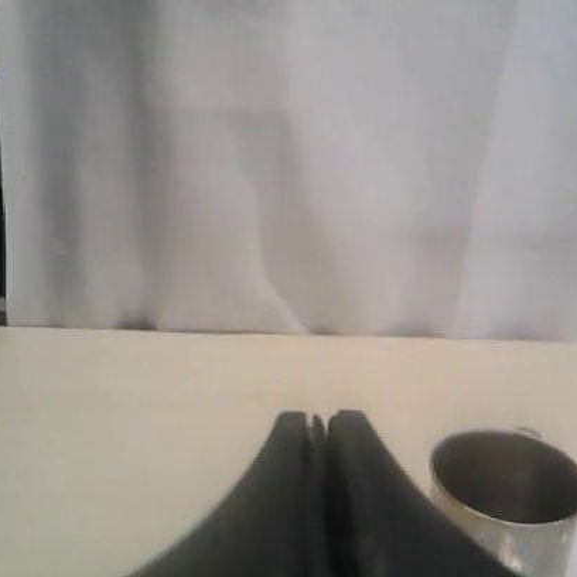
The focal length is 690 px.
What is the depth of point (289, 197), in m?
0.63
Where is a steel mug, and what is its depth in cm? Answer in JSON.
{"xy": [512, 491], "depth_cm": 39.8}
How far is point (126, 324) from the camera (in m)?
0.68
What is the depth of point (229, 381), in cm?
60.3
